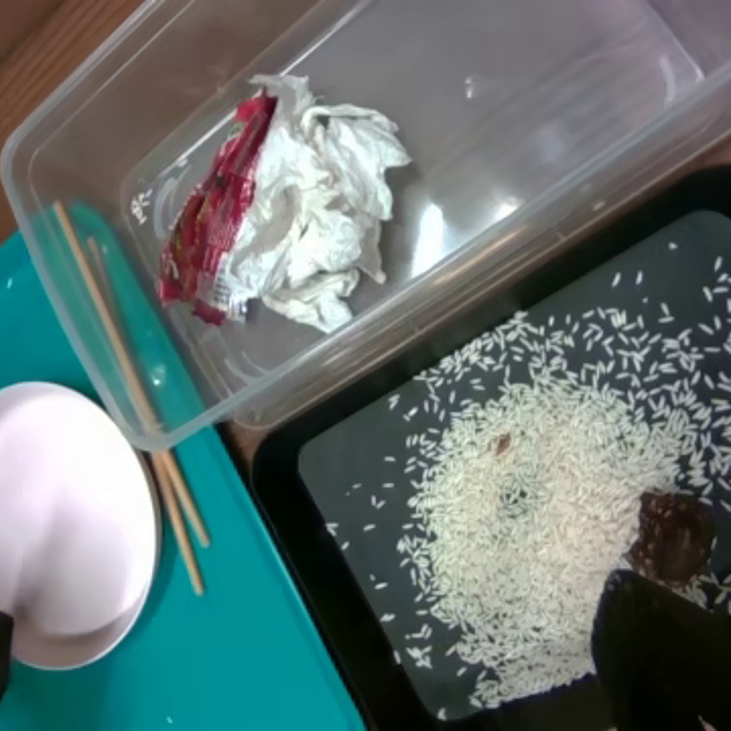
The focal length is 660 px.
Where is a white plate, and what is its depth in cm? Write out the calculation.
Pixel: (49, 514)
Edges: (48, 384), (48, 667)
Apparent size = 667 − 384 = 283 px
True size ≈ 18.6 cm
Depth = focal length × true size / apparent size = 660 × 18.6 / 283 = 43.4 cm
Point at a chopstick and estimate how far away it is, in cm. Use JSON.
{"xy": [175, 498], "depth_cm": 40.9}
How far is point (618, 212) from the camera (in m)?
0.315
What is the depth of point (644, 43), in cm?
31.0
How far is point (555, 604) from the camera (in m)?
0.320
